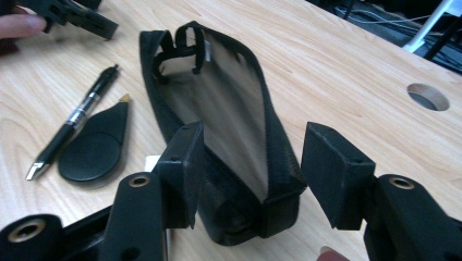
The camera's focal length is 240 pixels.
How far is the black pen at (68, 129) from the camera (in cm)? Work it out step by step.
Actual size ≈ 14.4 cm
Edge pixels: (29, 180), (117, 66)
Size in the image = √((117 − 29)² + (180 − 66)²) = 144 px
Distance = focal length × actual size ÷ size in the image = 240 × 14.4 ÷ 144 = 24.0 cm
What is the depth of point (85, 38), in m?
0.312
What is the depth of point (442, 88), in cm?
31.1
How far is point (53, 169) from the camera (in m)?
0.198
